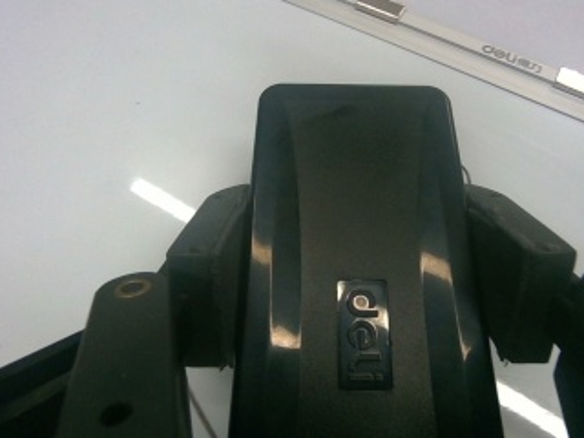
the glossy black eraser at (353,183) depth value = 9 centimetres.
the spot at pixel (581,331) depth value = 6 centimetres.
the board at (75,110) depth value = 14 centimetres.
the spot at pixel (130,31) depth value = 16 centimetres.
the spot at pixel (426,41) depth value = 15 centimetres.
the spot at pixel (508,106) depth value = 13 centimetres.
